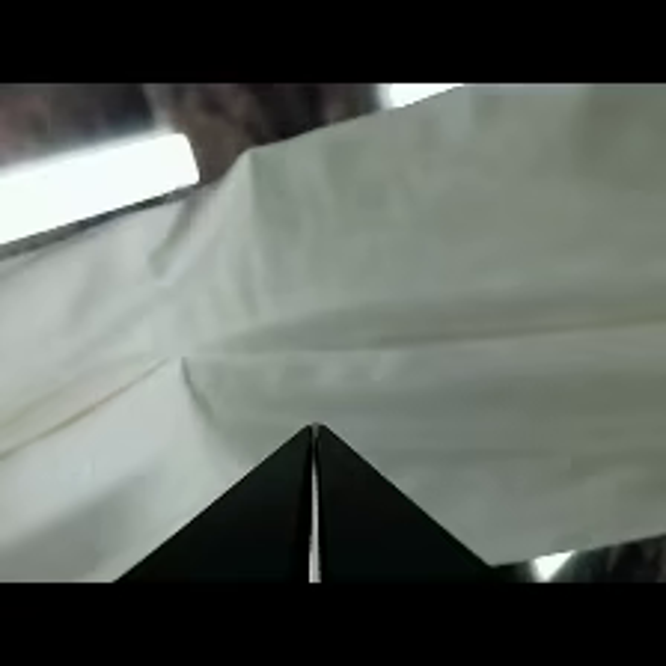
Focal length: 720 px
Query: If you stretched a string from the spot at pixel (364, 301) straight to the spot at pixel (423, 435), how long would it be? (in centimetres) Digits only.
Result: 7.6
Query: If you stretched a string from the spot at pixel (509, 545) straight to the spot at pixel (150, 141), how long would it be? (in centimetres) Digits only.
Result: 27.1
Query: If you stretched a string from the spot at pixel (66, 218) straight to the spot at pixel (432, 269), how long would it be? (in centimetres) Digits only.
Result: 16.9
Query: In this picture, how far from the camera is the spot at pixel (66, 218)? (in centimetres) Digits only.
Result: 23.8
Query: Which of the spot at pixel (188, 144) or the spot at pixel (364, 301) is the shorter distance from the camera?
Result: spot at pixel (188, 144)
